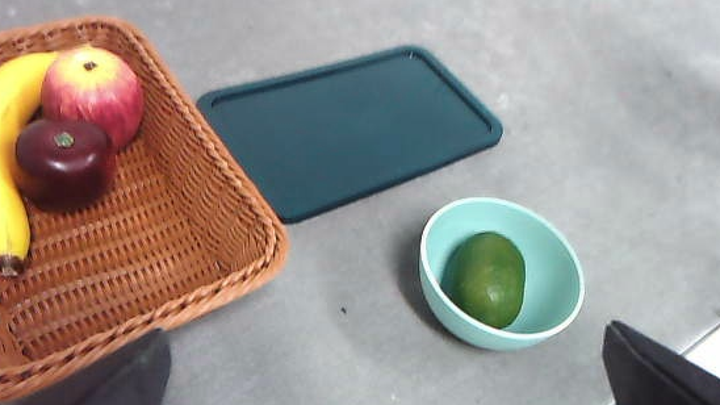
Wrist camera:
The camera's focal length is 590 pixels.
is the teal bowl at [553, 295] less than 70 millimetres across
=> No.
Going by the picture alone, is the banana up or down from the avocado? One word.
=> up
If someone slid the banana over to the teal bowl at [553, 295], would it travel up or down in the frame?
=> down
